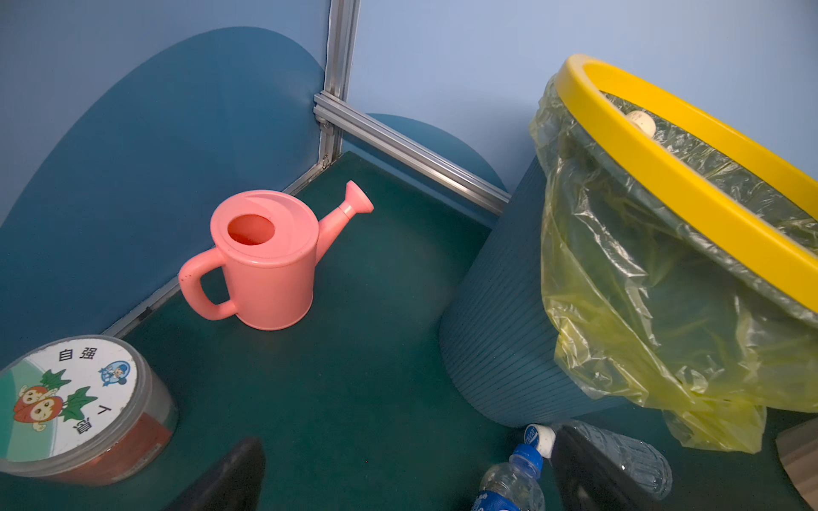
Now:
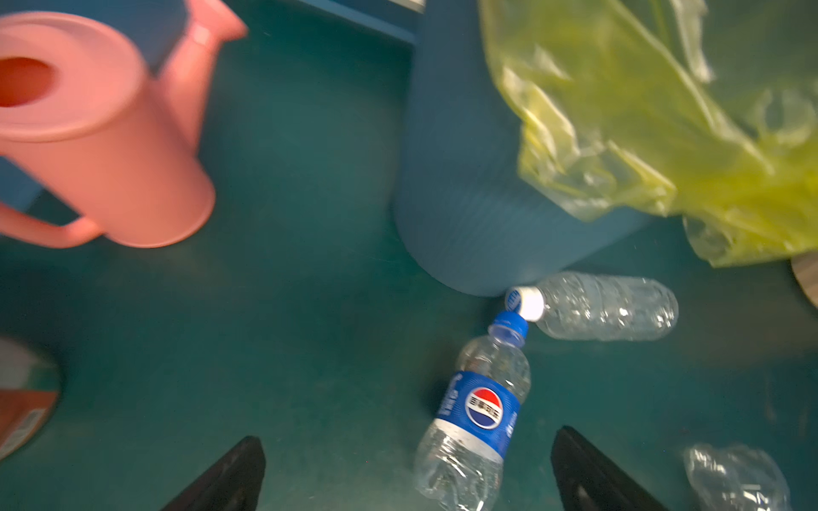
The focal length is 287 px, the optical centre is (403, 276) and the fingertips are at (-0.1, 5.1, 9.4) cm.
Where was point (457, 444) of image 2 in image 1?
out of view
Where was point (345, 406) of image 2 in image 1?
[383, 502]
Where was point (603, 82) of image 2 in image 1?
[604, 329]
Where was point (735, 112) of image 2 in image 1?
[670, 369]
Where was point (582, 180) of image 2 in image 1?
[593, 375]
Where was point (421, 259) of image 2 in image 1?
[458, 383]
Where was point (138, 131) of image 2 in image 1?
[302, 265]
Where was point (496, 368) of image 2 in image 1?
[517, 495]
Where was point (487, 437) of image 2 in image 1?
out of view
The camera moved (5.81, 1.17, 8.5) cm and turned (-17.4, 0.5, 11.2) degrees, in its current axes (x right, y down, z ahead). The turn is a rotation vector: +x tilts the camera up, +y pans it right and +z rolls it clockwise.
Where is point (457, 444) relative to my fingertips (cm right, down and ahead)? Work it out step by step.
In image 1: out of view, so can't triangulate
Estimated depth ≈ 20.0 cm
Right of the camera ≈ 3.8 cm
Down from the camera ≈ 10.9 cm
From the fingertips = (right, down, depth) − fingertips = (3.8, 10.9, 20.0) − (-0.1, 5.1, 9.4) = (3.9, 5.8, 10.6) cm
Between the fingers? no
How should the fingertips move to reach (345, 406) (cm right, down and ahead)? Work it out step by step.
In image 1: (383, 502)
Lens distortion: small
With the camera's turn undone = (383, 502) rotated by (17.4, -0.5, -11.2) degrees = (413, 385)
Shift in x = 413 − 345 = 68 px
Pixels from centre = 413 − 403 = 10 px
Depth = (focal length × move right − pixels from centre × move ahead) ÷ shift = (287 × 5.81 − 10 × 8.5) ÷ 68 = (1667.47 − 85) ÷ 68 = 1582.47 ÷ 68 = 23.3 cm
Right of the camera ≈ -4.6 cm
Down from the camera ≈ 9.7 cm
From the fingertips = (right, down, depth) − fingertips = (-4.6, 9.7, 23.3) − (-0.1, 5.1, 9.4) = (-4.5, 4.6, 13.9) cm
Between the fingers? no
